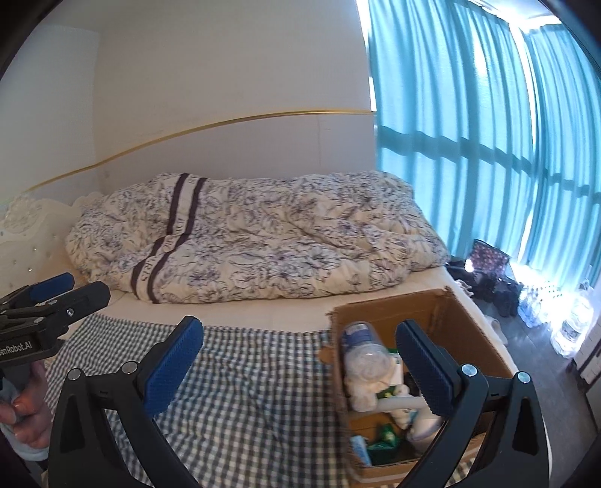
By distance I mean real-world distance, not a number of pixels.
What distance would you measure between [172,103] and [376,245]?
1433 mm

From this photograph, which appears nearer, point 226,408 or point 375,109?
point 226,408

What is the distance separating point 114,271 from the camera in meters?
0.665

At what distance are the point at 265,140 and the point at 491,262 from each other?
1862 mm

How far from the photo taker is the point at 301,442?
10.87 inches

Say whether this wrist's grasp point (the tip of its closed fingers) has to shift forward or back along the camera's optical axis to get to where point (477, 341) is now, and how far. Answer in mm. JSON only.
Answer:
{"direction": "forward", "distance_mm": 125}

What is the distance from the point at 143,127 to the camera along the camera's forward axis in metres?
1.122

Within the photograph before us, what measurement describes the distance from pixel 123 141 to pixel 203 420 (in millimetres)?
1761

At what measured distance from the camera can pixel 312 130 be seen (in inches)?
45.11

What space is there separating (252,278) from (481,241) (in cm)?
183.9

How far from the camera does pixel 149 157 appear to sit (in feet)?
3.924

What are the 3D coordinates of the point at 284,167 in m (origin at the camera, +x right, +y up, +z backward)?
(-0.086, 0.472, -1.240)

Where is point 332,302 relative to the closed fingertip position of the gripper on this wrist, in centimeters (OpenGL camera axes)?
(8.3, -9.6, -46.8)

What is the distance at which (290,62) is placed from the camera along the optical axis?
97.0cm

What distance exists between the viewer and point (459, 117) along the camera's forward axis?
41.75 inches

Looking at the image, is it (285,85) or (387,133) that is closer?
(285,85)

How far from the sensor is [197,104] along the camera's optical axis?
3.542 feet

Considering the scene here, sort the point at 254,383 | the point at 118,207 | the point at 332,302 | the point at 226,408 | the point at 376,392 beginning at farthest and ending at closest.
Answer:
the point at 118,207, the point at 332,302, the point at 254,383, the point at 226,408, the point at 376,392

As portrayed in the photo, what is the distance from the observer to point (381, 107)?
111.6 cm

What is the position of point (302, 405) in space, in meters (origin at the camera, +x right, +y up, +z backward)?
(0.004, -0.266, -0.338)

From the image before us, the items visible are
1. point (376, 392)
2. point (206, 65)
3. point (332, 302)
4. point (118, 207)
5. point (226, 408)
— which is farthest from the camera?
point (206, 65)

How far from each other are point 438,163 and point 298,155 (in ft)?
2.923

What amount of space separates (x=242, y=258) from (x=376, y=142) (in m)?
0.994

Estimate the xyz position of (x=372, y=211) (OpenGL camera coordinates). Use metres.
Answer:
(0.244, 0.139, -0.748)

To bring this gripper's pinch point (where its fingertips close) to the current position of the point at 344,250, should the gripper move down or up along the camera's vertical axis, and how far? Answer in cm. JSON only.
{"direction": "up", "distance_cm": 4.3}

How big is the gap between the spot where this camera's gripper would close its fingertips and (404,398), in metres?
0.255
